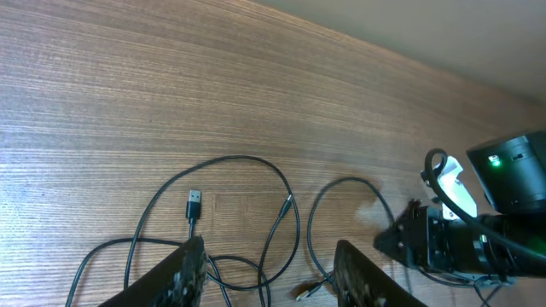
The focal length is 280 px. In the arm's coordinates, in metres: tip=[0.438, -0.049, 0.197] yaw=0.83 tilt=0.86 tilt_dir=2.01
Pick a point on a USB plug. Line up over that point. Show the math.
USB plug: at (194, 205)
Spot straight below the gripper: (186, 247)
Offset right in the image: about 0.003 m
Offset up in the image: about 0.042 m
Image right, in the arm's axes = (cos(yaw), sin(yaw)) = (cos(0.83), sin(0.83)) = (0.675, 0.738)
Image up, in the arm's axes = (-sin(yaw), cos(yaw)) = (-0.738, 0.675)
Move = offset right * image right + offset up * image up = 0.003 * (0.675, 0.738) + 0.042 * (-0.738, 0.675) = (-0.029, 0.031) m
Goal = tip + move = (0.438, -0.049) + (-0.029, 0.031) = (0.409, -0.018) m
Length of the move = sqrt((-0.029)^2 + 0.031^2) = 0.042 m
Already lined up (within 0.02 m)? 0.042 >= 0.02, so no
